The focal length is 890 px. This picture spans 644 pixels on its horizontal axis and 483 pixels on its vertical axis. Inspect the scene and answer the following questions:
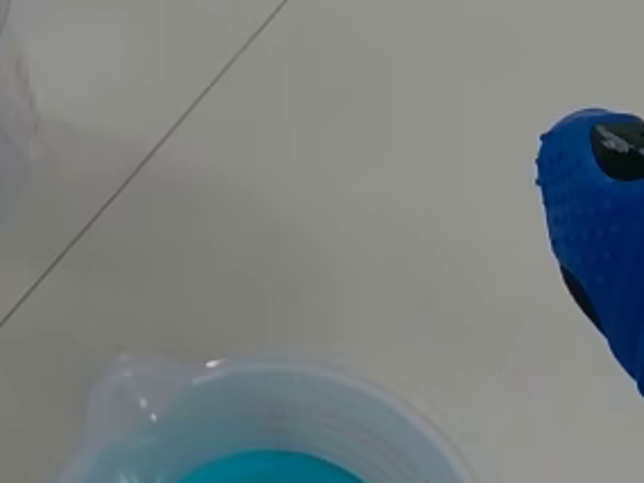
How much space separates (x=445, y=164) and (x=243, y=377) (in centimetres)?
14.1

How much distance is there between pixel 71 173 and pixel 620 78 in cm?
19.9

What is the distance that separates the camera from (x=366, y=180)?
30.6cm

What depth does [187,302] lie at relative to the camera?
28.8cm

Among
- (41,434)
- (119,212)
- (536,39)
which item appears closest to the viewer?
(41,434)

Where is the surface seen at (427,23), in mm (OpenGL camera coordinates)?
(40, 82, -331)

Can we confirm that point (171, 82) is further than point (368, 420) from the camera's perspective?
Yes

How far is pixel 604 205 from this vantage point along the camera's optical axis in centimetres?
10.1

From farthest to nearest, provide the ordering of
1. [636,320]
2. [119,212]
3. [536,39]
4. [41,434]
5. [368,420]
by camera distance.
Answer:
1. [536,39]
2. [119,212]
3. [41,434]
4. [368,420]
5. [636,320]

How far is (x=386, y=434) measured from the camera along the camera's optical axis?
7.94 inches

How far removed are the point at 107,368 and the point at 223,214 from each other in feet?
0.204

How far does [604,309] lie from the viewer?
0.105 metres

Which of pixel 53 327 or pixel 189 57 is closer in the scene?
pixel 53 327

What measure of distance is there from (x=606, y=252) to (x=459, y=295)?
189mm

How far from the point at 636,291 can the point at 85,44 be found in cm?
27.1

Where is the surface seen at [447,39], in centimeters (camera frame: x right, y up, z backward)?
(4.7, 7.5, -32.8)

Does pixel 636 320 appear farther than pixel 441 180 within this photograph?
No

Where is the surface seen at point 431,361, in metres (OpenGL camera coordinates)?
(0.033, -0.036, -0.282)

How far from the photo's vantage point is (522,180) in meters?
0.306

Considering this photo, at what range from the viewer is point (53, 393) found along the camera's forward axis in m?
0.275

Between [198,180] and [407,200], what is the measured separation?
0.234 ft

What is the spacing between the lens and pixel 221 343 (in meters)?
0.283

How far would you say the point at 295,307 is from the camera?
0.945ft
